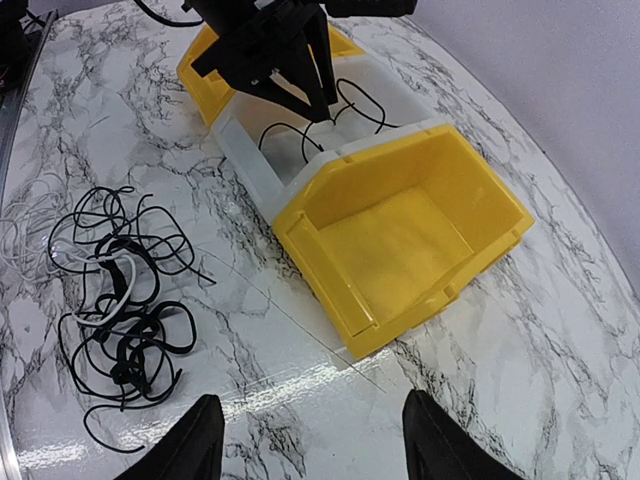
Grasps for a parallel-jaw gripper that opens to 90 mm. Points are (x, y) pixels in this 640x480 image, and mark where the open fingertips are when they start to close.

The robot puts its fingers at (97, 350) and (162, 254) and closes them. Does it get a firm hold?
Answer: Yes

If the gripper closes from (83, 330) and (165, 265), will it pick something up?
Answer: Yes

